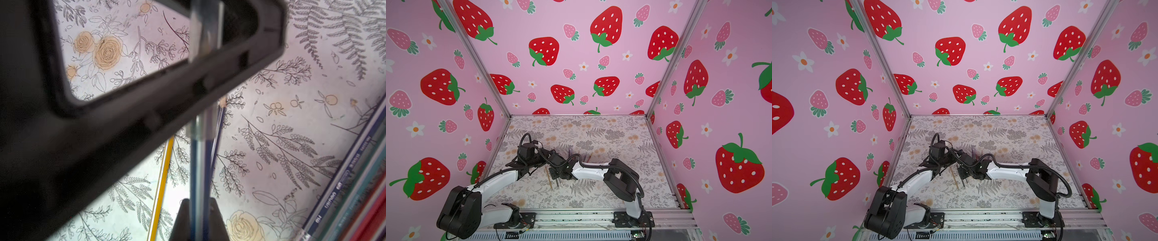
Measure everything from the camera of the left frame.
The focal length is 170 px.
camera depth of the spot at (287, 76) (centimetres) = 14.7
distant one of the spot at (191, 230), the spot at (378, 50) = spot at (378, 50)
camera-to-spot at (368, 219) distance (centimetres) = 11.8
distance camera to the spot at (379, 39) (centimetres) = 13.2
farther from viewpoint the spot at (103, 9) vs the spot at (340, 176) = spot at (103, 9)
